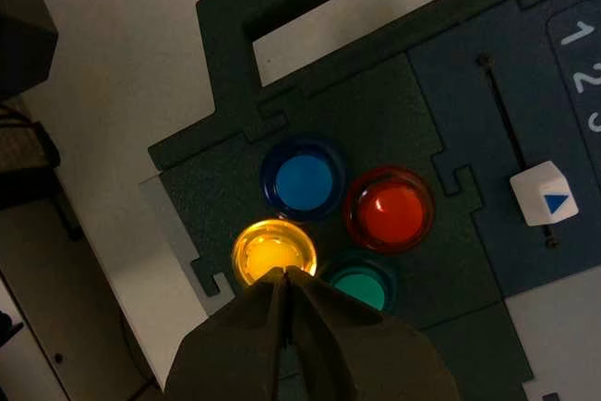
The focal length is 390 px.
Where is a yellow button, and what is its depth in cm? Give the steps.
Position in the image: (272, 245)
Edge pixels: (231, 257), (312, 242)
Apparent span = √((312 - 231)² + (257 - 242)²) = 82 px
Actual span ≈ 3.2 cm
Depth = focal length × actual span / apparent span = 390 × 3.2 / 82 = 15.2 cm
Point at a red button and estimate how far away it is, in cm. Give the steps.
Position in the image: (389, 205)
Edge pixels: (344, 210), (433, 210)
Apparent span = 433 - 344 = 89 px
Actual span ≈ 3.1 cm
Depth = focal length × actual span / apparent span = 390 × 3.1 / 89 = 13.6 cm
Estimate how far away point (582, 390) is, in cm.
15.2
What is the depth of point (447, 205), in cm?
14.2
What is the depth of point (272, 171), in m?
0.142
